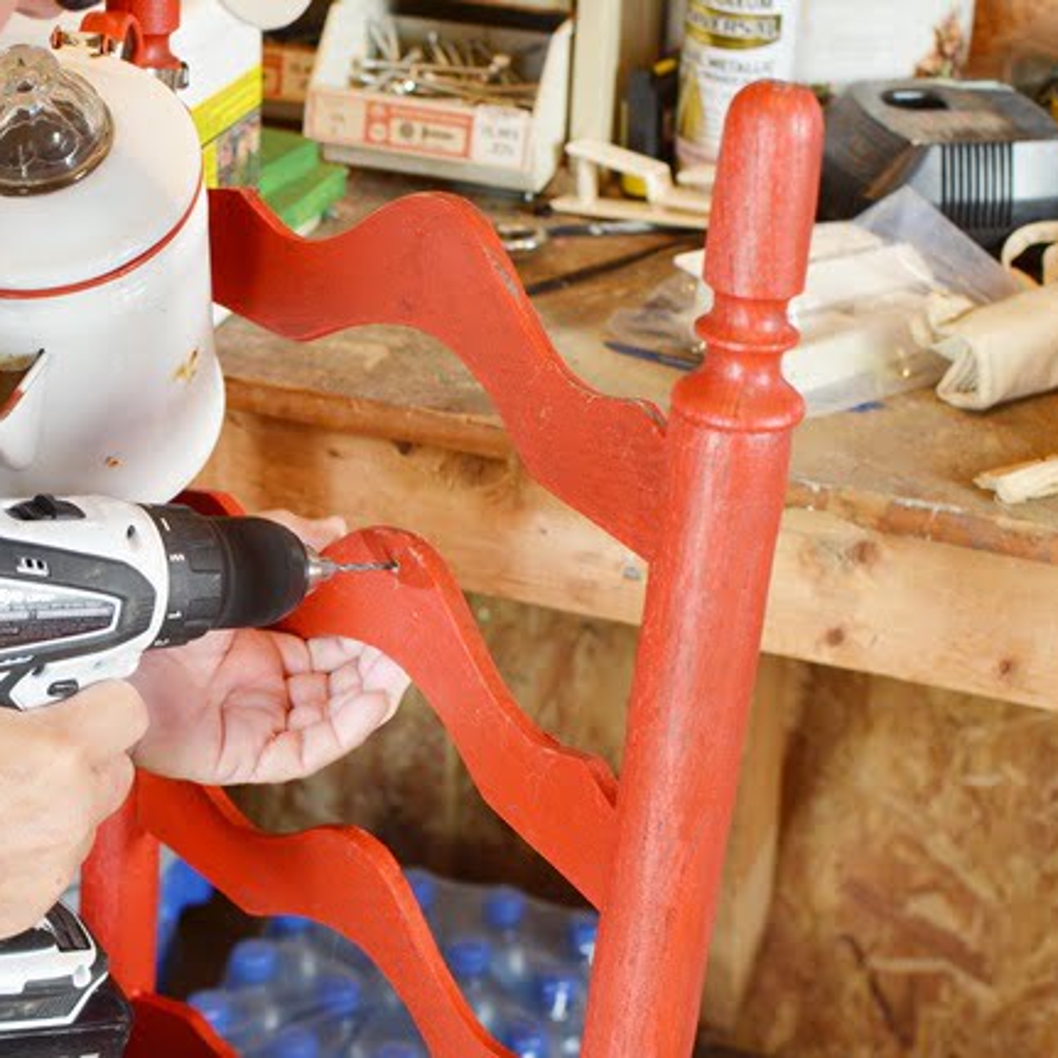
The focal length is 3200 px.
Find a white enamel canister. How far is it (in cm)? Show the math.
Pixel: (52, 278)
Edges: (23, 47), (77, 489)
Apparent size = sqrt((77 - 23)^2 + (489 - 47)^2) = 445 px
True size: about 19.3 cm
Depth = focal length * true size / apparent size = 3200 * 19.3 / 445 = 138.8 cm
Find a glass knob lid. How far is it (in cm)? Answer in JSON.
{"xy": [30, 126], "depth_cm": 137.3}
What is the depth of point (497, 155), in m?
1.891
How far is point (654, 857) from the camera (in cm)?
129.8
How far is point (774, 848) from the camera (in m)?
2.123
